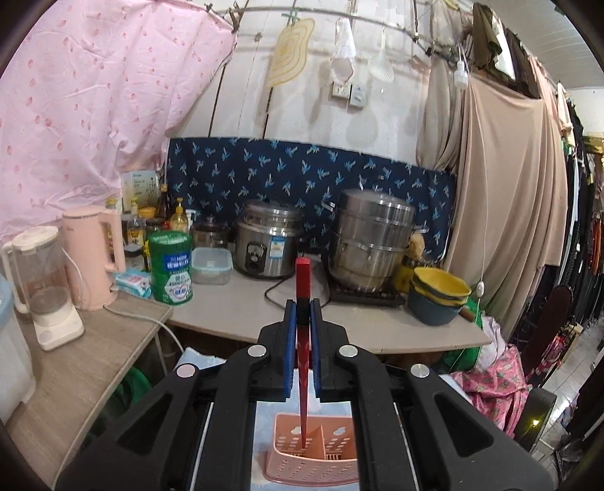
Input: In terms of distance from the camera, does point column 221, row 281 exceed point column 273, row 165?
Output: no
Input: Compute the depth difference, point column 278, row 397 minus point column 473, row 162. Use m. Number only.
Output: -0.767
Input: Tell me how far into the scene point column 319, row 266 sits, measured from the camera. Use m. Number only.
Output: 1.017
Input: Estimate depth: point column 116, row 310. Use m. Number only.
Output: 0.423
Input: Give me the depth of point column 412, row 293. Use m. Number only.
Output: 0.736
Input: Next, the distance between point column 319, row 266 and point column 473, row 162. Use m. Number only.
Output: 0.897
